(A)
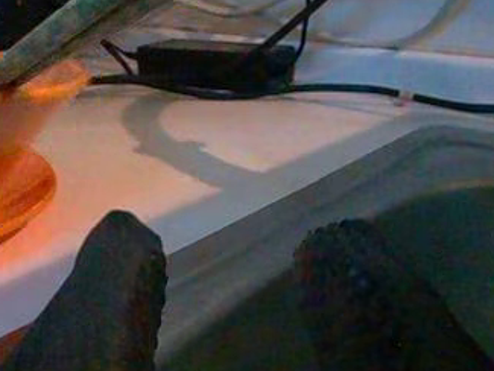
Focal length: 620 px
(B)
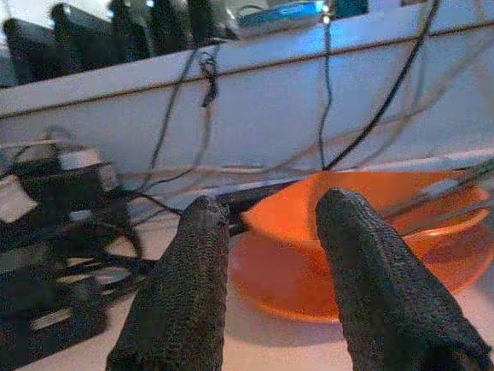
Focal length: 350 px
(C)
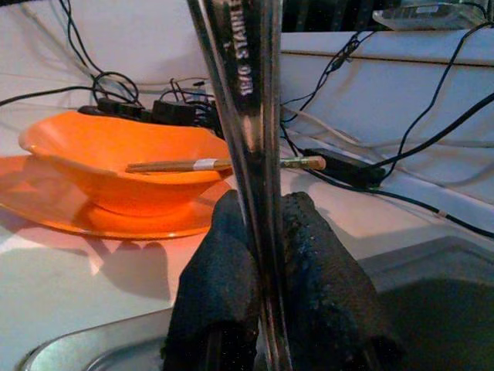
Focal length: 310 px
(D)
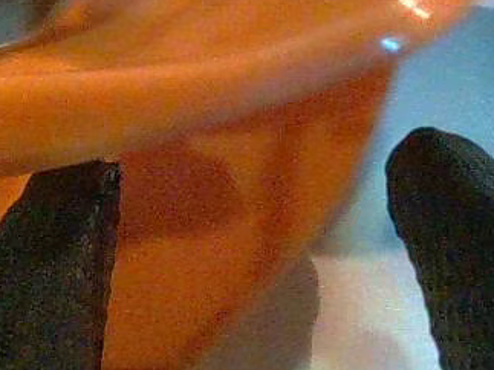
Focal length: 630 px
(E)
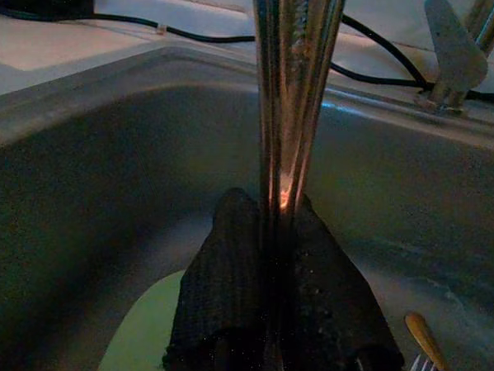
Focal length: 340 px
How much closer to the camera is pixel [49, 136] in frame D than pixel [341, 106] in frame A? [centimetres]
38.9

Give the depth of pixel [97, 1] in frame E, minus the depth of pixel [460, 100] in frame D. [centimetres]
22.4

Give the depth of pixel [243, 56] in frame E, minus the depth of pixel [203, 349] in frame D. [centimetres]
22.9

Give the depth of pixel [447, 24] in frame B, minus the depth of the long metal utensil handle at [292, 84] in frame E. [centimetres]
34.5

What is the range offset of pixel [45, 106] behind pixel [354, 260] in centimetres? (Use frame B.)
43.6

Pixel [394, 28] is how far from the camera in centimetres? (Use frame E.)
30.3

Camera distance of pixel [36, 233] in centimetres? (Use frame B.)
41.8

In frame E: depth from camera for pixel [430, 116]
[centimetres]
27.3

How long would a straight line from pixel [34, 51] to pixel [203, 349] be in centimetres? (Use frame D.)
6.2

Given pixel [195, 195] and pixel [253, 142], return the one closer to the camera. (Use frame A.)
pixel [195, 195]

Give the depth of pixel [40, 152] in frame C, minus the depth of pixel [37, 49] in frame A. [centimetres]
3.1

